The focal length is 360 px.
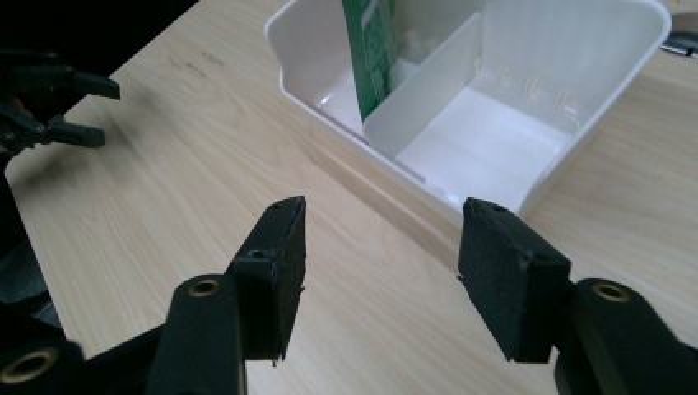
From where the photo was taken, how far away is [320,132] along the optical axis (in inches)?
13.25

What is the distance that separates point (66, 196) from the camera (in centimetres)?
40.7

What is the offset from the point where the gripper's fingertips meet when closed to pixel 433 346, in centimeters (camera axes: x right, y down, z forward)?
(4.5, 8.7, 11.2)

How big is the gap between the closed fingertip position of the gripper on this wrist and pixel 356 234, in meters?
0.165

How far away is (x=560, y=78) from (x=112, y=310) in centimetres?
40.8

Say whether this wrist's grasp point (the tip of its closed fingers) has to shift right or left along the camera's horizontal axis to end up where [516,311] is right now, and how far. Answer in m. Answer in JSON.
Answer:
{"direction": "right", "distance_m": 0.025}

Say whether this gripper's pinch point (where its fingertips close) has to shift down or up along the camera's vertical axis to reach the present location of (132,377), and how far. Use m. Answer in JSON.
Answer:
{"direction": "down", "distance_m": 0.024}

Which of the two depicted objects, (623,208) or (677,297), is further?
(623,208)

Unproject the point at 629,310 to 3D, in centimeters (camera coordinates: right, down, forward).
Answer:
(4.8, 2.0, 6.1)

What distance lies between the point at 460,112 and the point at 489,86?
3.3cm

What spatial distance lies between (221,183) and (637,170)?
0.333 m

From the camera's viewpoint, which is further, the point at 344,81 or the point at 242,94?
the point at 242,94

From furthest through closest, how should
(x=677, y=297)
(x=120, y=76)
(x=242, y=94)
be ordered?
(x=120, y=76) → (x=242, y=94) → (x=677, y=297)

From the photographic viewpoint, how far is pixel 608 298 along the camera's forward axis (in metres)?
0.064

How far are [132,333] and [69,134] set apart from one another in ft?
0.670

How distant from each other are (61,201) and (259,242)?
0.451 meters

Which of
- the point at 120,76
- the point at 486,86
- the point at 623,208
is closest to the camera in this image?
the point at 623,208

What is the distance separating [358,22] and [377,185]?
0.427 feet

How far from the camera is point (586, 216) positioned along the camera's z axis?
234 millimetres

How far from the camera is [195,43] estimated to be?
0.478 m

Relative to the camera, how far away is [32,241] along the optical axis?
0.388m

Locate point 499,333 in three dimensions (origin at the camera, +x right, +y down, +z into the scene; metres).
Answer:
(0.034, 0.030, 0.079)

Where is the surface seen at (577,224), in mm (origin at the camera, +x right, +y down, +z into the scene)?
(150, 18, 233)

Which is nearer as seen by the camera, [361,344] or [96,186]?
[361,344]

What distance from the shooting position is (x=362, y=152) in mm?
260

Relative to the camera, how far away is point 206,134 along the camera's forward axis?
1.261ft

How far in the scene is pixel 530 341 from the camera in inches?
2.85
